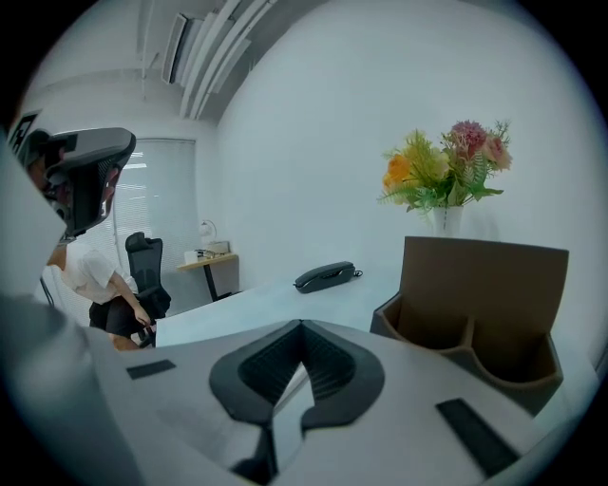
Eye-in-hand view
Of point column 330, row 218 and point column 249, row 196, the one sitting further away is point column 249, row 196.
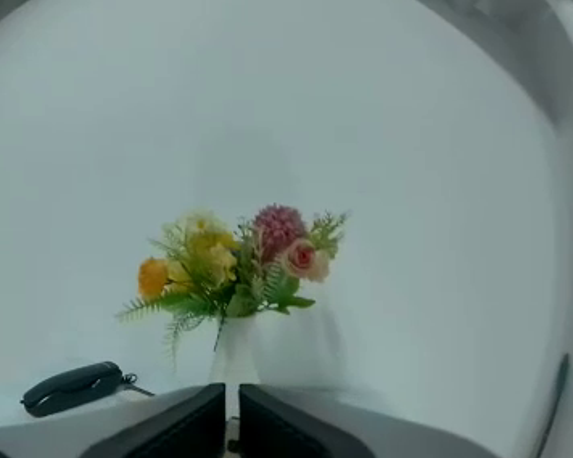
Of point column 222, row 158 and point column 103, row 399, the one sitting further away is point column 222, row 158.
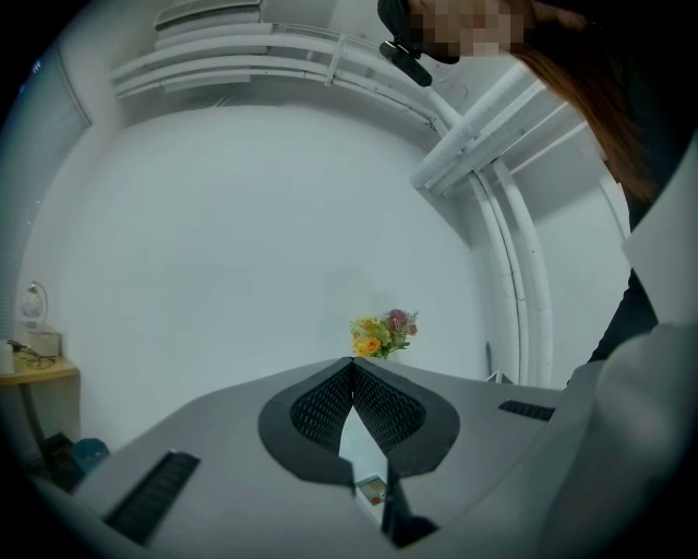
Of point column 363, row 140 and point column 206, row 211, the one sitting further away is point column 363, row 140.
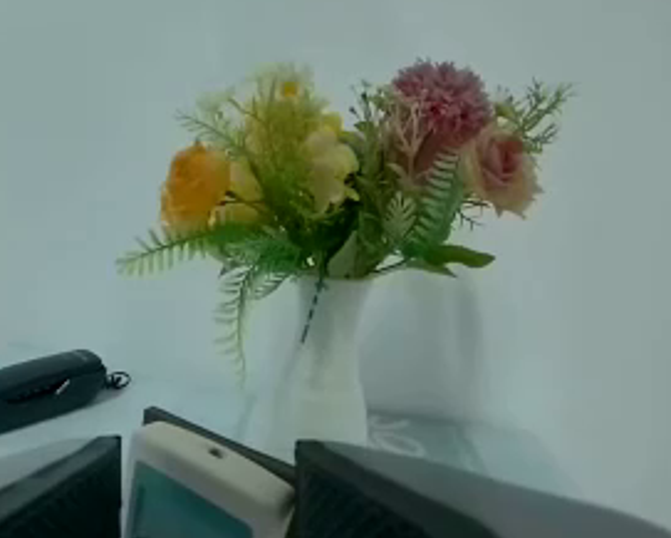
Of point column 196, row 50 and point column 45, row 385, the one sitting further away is point column 196, row 50.
